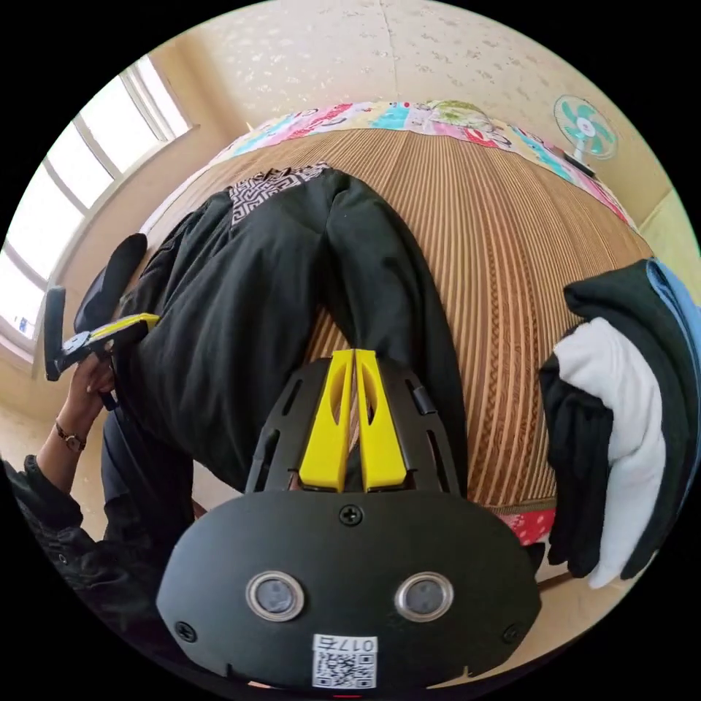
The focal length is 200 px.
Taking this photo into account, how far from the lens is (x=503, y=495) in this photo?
0.413ft

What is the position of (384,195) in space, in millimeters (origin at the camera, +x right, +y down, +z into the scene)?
(52, -260, 265)

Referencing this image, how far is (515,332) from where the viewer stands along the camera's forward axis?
0.555 feet

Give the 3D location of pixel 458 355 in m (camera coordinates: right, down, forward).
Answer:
(0.097, -0.003, 0.171)

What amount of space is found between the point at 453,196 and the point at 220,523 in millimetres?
423

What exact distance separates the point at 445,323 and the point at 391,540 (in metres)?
0.171

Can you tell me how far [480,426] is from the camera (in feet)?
0.489

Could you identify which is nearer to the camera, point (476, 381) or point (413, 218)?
point (476, 381)

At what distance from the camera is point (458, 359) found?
0.170 meters

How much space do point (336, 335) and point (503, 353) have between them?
16.3cm

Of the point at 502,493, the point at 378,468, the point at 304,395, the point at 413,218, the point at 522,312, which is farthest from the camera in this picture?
the point at 413,218

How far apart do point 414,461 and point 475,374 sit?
0.137 m

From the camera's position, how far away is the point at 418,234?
0.227 m

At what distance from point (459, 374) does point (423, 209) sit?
0.814 feet

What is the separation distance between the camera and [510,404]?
0.490 feet

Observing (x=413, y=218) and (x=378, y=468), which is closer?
(x=378, y=468)

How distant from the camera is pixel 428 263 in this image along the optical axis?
209mm

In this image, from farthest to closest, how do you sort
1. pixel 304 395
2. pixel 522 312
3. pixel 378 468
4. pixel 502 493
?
pixel 522 312
pixel 502 493
pixel 304 395
pixel 378 468

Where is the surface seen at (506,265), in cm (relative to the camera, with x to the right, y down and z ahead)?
(19.0, -11.4, 19.5)

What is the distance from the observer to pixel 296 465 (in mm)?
61

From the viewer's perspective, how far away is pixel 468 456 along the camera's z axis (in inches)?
5.60

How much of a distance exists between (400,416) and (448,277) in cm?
18.5

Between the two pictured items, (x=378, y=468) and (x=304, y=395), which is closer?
(x=378, y=468)
